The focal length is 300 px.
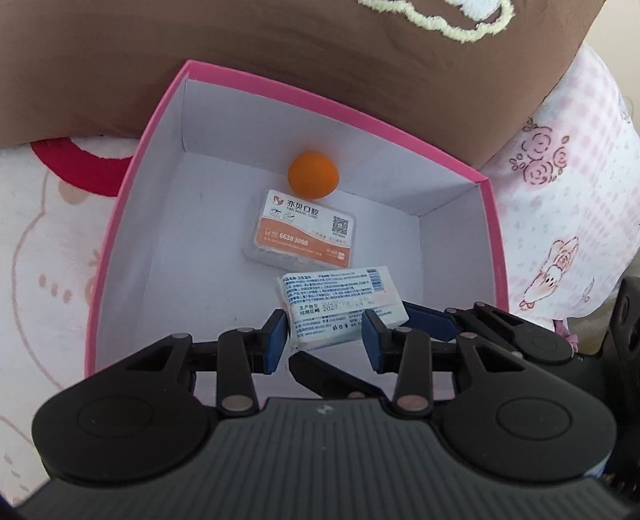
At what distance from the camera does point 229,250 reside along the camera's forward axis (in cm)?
23.2

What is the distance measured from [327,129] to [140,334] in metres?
0.204

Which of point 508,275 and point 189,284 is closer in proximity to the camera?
point 189,284

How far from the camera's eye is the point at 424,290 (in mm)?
304

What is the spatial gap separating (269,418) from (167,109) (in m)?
0.172

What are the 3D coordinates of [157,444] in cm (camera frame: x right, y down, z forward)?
(-3.3, 3.9, 4.2)

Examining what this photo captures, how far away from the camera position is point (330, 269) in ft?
0.786

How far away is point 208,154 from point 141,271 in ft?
0.401

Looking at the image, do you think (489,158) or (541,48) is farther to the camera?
(489,158)

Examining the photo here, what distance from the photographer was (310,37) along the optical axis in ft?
0.538

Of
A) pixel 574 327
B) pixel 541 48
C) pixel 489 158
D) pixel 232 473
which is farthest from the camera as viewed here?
pixel 574 327

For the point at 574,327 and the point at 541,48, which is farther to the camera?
the point at 574,327

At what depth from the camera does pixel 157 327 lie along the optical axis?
0.612 ft

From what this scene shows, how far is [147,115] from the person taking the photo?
0.200 meters

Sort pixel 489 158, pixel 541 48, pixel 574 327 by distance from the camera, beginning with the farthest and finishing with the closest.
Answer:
1. pixel 574 327
2. pixel 489 158
3. pixel 541 48

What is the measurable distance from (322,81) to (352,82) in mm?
21

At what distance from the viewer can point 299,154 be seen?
0.798 feet

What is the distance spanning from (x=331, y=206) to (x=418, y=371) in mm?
224

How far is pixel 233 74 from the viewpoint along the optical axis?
166mm

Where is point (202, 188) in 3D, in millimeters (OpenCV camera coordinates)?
(-104, -51, 239)

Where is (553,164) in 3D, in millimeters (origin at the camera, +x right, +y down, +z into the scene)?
(255, -92, 248)

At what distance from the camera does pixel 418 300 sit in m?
0.299

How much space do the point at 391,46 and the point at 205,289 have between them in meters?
0.224
